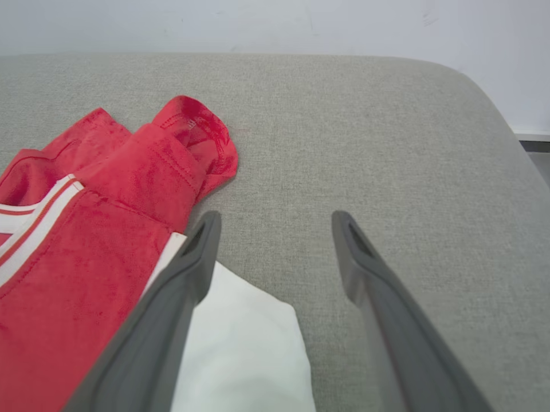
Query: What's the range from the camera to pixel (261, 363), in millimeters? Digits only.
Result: 145
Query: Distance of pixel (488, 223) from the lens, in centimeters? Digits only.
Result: 22
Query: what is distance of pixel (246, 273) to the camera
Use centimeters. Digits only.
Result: 19
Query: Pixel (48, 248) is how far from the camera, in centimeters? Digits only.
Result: 16
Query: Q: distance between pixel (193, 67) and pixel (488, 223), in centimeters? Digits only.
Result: 35
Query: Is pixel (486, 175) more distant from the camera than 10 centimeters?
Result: Yes.
